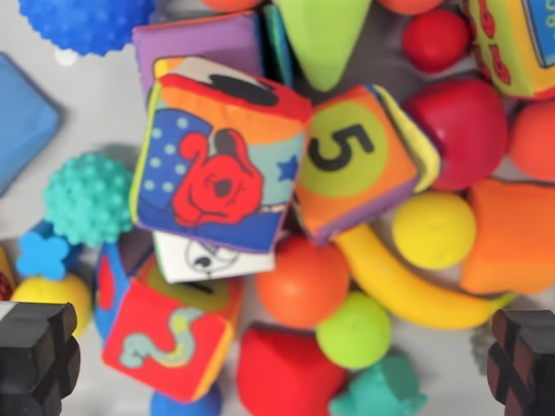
- Is the banana more or less of a hazard to an arm working on the left side of the view than to one on the right?
- less
- Someone sees this photo directly on a screen. Which half, left or right, should they look at to find the banana?
- right
